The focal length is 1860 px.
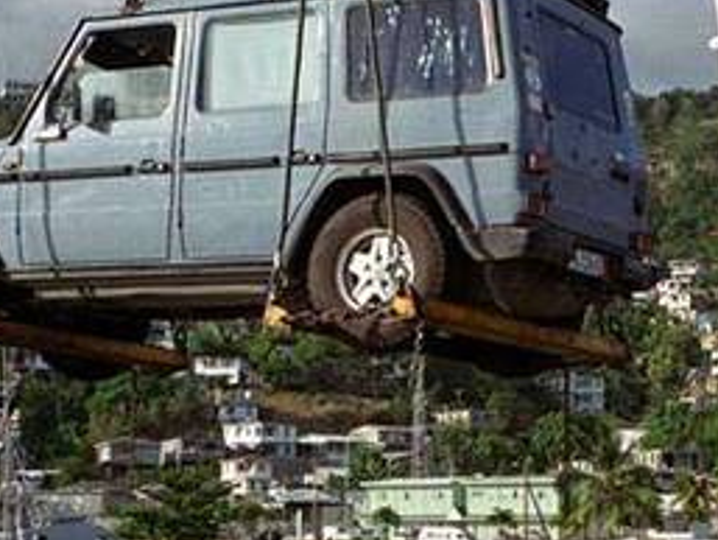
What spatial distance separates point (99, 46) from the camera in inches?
311

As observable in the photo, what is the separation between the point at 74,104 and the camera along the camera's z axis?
26.3ft

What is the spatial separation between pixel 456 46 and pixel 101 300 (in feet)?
6.64

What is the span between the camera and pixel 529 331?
23.2ft

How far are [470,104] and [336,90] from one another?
1.81 ft

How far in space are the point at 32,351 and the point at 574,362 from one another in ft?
8.41

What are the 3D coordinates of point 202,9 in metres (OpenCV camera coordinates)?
(-0.63, -1.05, 7.55)

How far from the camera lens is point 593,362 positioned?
7479mm

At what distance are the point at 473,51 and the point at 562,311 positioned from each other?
1.10 m

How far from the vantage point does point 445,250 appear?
704 centimetres

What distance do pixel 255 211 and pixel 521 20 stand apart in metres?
1.31

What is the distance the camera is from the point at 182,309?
26.5 feet

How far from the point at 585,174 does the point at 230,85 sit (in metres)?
1.48

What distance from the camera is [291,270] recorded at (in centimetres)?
719

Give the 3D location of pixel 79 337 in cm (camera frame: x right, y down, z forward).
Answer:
(-127, 31, 854)

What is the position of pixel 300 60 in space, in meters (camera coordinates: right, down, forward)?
(-0.22, -0.78, 6.95)

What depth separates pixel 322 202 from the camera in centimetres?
730

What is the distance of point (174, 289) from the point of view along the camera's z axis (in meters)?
7.75
